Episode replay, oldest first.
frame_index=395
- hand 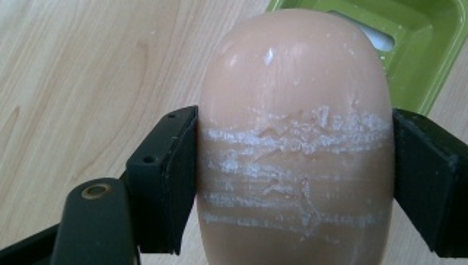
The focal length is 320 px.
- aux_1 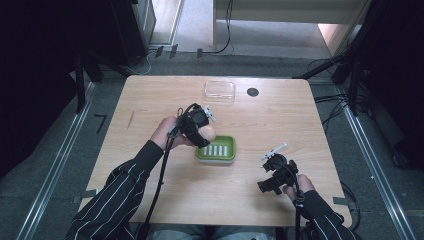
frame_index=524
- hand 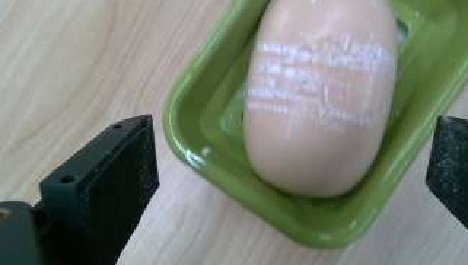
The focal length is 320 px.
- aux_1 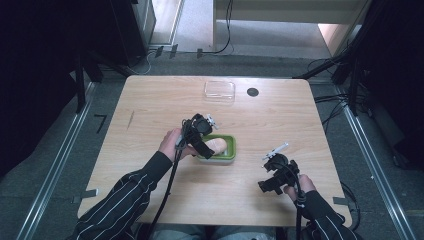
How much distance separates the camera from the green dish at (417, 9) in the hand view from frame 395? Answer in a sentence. It's 16.3 centimetres away.
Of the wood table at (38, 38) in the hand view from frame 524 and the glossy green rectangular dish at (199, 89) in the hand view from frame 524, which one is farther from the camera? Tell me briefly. The wood table.
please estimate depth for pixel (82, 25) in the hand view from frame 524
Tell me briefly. About 17.6 centimetres from the camera.
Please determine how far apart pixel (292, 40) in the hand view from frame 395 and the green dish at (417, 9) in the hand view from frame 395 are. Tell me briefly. Looks like 13.0 centimetres.
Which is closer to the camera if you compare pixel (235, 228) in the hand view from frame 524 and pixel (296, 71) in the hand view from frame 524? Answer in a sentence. That would be pixel (296, 71) in the hand view from frame 524.
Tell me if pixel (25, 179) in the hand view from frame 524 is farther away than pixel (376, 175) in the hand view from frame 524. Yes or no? Yes.
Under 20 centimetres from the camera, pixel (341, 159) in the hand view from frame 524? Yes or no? Yes.
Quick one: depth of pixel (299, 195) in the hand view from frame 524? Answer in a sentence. The depth is 13.5 centimetres.
